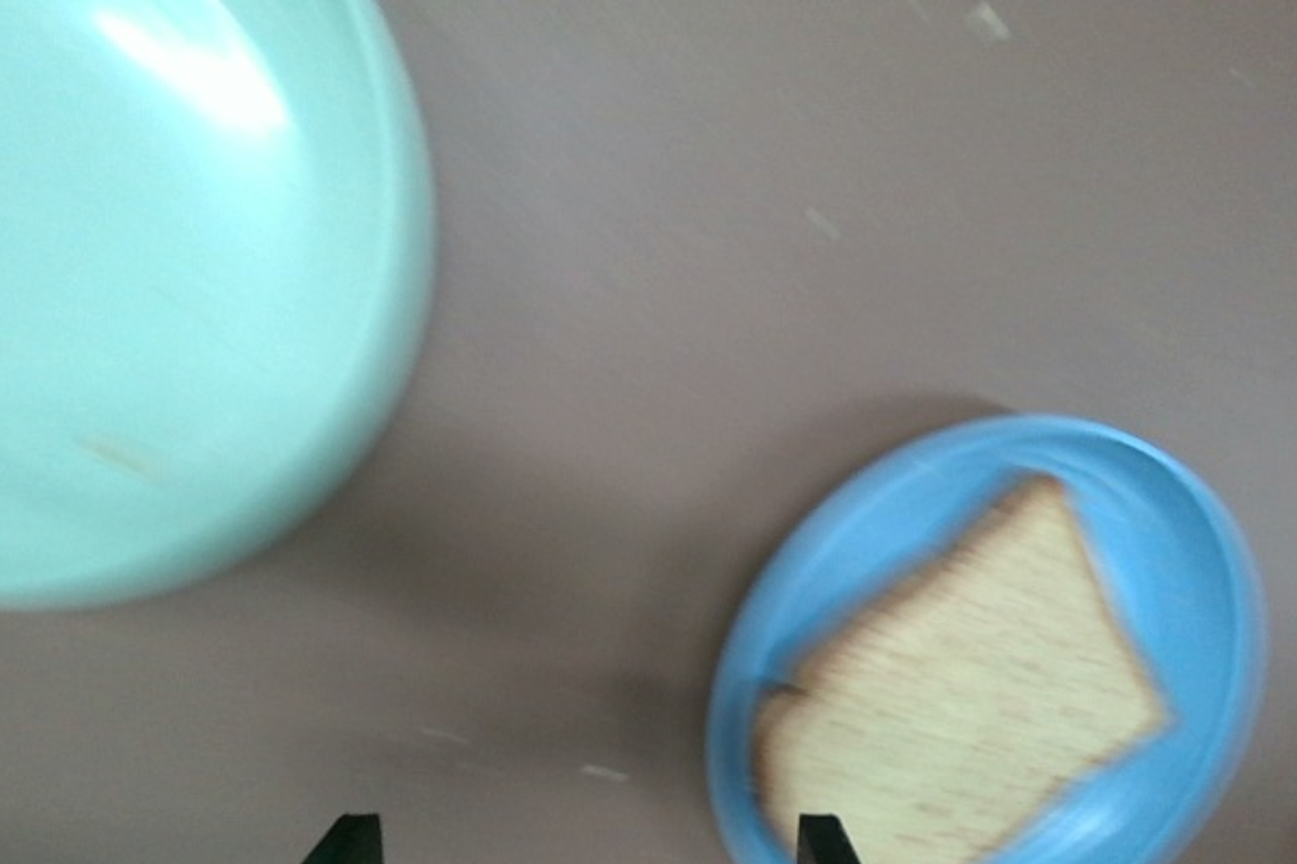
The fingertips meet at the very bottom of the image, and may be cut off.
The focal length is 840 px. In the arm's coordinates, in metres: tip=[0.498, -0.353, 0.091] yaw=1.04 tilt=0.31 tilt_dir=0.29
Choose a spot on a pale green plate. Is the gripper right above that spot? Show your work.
Pale green plate: at (164, 283)
Going straight down, the gripper lands at: (535, 641)
Offset right in the picture ≈ -0.085 m
Offset up in the picture ≈ 0.108 m
Picture right, in the arm's axes = (cos(yaw), sin(yaw)) = (cos(1.04), sin(1.04)) = (0.506, 0.862)
Picture up, in the arm's axes = (-sin(yaw), cos(yaw)) = (-0.862, 0.506)
Move = offset right × picture right + offset up × picture up = -0.085 × (0.506, 0.862) + 0.108 × (-0.862, 0.506) = (-0.136, -0.019) m
Target = tip + move = (0.498, -0.353) + (-0.136, -0.019) = (0.362, -0.372) m
Length of the move = √((-0.136)² + (-0.019)²) = 0.137 m
Lined up (within 0.02 m)? 0.137 ≥ 0.02, so no
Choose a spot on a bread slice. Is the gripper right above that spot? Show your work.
Bread slice: at (957, 690)
Going straight down, the gripper lands at: (535, 641)
Offset right in the picture ≈ 0.130 m
Offset up in the picture ≈ -0.021 m
Picture right, in the arm's axes = (cos(yaw), sin(yaw)) = (cos(1.04), sin(1.04)) = (0.506, 0.862)
Picture up, in the arm's axes = (-sin(yaw), cos(yaw)) = (-0.862, 0.506)
Move = offset right × picture right + offset up × picture up = 0.130 × (0.506, 0.862) + (-0.021) × (-0.862, 0.506) = (0.084, 0.101) m
Target = tip + move = (0.498, -0.353) + (0.084, 0.101) = (0.582, -0.252) m
Length of the move = √(0.084² + 0.101²) = 0.131 m
Lined up (within 0.02 m)? 0.131 ≥ 0.02, so no
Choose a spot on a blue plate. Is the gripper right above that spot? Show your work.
Blue plate: at (1216, 647)
Going straight down, the gripper lands at: (535, 641)
Offset right in the picture ≈ 0.233 m
Offset up in the picture ≈ -0.021 m
Picture right, in the arm's axes = (cos(yaw), sin(yaw)) = (cos(1.04), sin(1.04)) = (0.506, 0.862)
Picture up, in the arm's axes = (-sin(yaw), cos(yaw)) = (-0.862, 0.506)
Move = offset right × picture right + offset up × picture up = 0.233 × (0.506, 0.862) + (-0.021) × (-0.862, 0.506) = (0.136, 0.190) m
Target = tip + move = (0.498, -0.353) + (0.136, 0.190) = (0.634, -0.163) m
Length of the move = √(0.136² + 0.190²) = 0.234 m
Lined up (within 0.02 m)? 0.234 ≥ 0.02, so no
